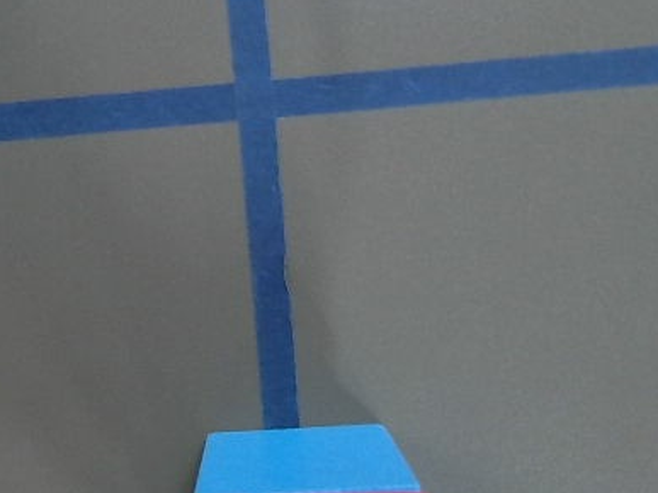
[INFO] pixel 92,283 camera distance: 20.9 centimeters
[INFO] sensor-to-pixel 553,441 distance: 22.1 centimeters
[INFO] Distance (pixel 553,441, pixel 653,140): 8.5 centimeters
[INFO] distance camera to pixel 395,26: 21.2 centimeters
